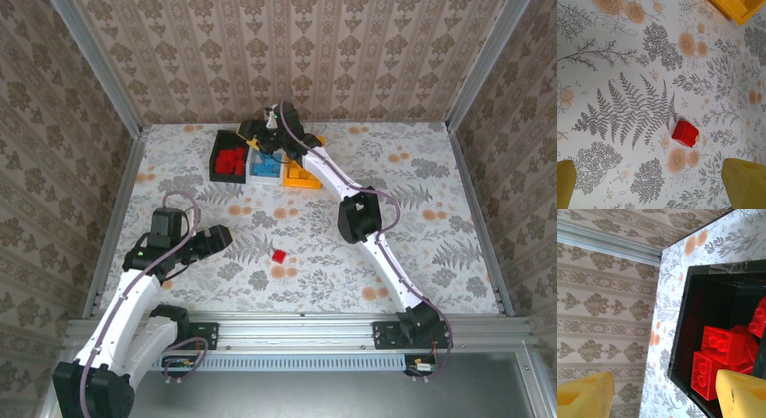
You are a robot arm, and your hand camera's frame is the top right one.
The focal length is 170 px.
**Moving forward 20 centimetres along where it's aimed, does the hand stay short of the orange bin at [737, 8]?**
Yes

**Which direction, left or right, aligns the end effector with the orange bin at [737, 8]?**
Right

